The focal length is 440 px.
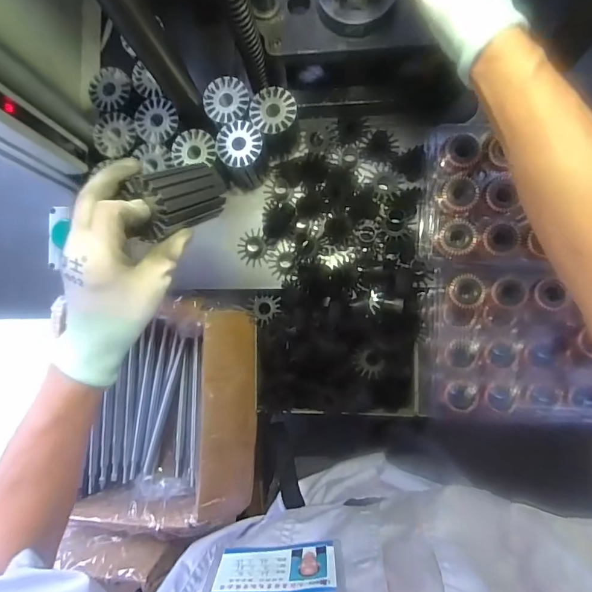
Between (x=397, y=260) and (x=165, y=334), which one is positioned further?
(x=165, y=334)

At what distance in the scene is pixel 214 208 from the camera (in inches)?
15.87

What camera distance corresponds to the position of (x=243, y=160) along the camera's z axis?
50.4 centimetres

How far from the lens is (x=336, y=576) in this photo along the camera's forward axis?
0.994 ft

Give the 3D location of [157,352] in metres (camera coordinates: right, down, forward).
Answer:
(-0.215, 0.088, 0.672)

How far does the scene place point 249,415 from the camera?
595 millimetres

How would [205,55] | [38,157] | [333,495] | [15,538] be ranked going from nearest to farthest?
[15,538], [38,157], [333,495], [205,55]

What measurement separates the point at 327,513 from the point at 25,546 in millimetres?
260

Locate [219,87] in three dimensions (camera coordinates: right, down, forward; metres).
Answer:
(-0.089, -0.241, 0.514)

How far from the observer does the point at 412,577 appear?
11.31 inches

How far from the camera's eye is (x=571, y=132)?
0.943ft

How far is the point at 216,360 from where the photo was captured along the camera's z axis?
22.24 inches

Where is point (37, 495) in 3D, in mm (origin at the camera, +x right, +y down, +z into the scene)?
(-208, 160, 342)

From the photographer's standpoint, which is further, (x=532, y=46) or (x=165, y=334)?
(x=165, y=334)

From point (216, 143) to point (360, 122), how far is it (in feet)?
0.606

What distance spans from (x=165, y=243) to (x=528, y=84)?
11.11 inches

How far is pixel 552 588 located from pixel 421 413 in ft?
1.120

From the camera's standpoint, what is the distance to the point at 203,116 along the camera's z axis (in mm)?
506

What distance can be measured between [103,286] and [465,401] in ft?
1.334

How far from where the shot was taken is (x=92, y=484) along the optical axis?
617mm

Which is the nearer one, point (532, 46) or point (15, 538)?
point (532, 46)

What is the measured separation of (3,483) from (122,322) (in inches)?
6.28

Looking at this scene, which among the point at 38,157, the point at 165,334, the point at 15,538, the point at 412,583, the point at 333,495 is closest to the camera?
the point at 412,583
